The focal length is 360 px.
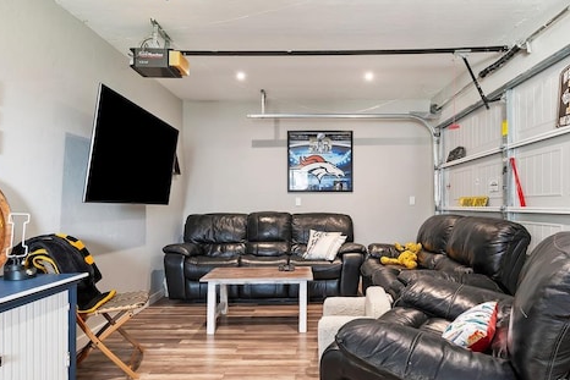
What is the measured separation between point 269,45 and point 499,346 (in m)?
2.93

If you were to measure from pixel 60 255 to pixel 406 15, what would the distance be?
2.92 m

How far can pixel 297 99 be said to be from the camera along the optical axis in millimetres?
5047

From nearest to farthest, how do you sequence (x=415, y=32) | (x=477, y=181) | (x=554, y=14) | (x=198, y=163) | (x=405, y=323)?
(x=405, y=323) < (x=554, y=14) < (x=415, y=32) < (x=477, y=181) < (x=198, y=163)

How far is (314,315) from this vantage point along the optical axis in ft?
11.9

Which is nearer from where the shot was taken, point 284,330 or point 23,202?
point 23,202

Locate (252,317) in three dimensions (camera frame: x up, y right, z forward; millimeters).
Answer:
(-1286, -313, 3682)

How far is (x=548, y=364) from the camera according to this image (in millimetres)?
879

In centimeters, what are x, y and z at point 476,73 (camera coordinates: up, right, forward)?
(123, 203, 366)

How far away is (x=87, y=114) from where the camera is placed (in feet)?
10.6

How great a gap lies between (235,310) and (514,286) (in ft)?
8.79

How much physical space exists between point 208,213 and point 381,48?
321 centimetres

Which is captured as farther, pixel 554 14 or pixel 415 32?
pixel 415 32

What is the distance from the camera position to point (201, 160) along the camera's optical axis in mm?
5320

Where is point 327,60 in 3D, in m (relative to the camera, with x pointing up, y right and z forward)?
(1.30, 0.44, 3.62)

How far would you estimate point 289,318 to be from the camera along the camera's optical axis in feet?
11.8

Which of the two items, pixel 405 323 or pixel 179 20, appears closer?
pixel 405 323

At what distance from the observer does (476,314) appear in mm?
1425

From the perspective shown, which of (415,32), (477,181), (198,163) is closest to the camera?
(415,32)

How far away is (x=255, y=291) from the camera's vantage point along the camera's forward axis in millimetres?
4145

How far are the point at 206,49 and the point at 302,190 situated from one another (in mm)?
2387

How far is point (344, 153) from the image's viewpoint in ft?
16.8

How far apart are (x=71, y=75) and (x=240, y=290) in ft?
8.66
